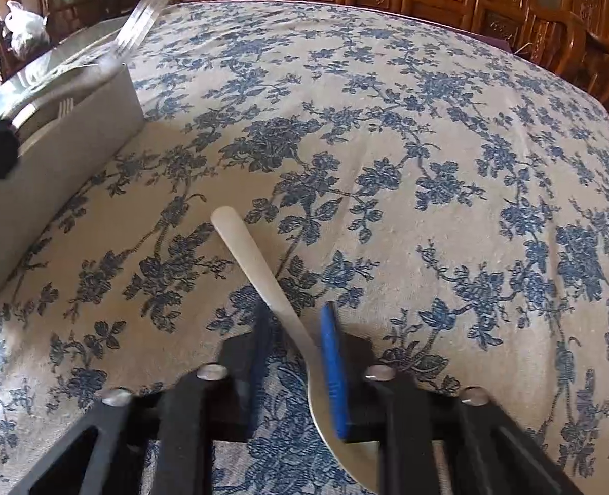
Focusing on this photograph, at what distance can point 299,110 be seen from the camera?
0.740 feet

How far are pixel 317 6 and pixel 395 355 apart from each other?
0.596m

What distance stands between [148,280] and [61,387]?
0.245 ft

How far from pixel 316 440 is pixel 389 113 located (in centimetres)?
22.6

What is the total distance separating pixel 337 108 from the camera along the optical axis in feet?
0.748

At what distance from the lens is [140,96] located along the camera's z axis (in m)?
0.257

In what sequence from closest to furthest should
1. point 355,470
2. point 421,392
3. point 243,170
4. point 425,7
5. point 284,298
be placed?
point 421,392 < point 355,470 < point 284,298 < point 243,170 < point 425,7

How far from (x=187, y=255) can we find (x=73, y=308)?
0.239ft

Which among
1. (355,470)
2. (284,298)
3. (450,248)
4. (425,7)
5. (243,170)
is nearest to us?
(355,470)

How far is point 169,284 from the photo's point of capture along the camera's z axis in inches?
5.56

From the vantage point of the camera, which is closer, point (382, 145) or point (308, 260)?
point (308, 260)

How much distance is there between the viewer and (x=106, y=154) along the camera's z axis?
0.194 meters

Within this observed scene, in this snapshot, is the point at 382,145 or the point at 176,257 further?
the point at 382,145

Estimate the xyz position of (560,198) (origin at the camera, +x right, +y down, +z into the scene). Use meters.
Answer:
(0.197, -0.036, 0.178)

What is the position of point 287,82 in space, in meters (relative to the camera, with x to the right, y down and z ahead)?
(-0.015, -0.149, 0.256)

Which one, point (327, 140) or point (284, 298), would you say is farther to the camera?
point (327, 140)

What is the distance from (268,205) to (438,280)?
0.319ft

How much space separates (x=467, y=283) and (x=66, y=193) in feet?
0.843

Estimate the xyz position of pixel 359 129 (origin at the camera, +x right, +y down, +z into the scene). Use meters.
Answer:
(0.040, -0.084, 0.211)

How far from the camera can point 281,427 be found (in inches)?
4.17

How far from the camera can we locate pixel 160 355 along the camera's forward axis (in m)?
0.121

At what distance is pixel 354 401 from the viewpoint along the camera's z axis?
0.071m

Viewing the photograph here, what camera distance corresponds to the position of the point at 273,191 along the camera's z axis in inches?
6.90
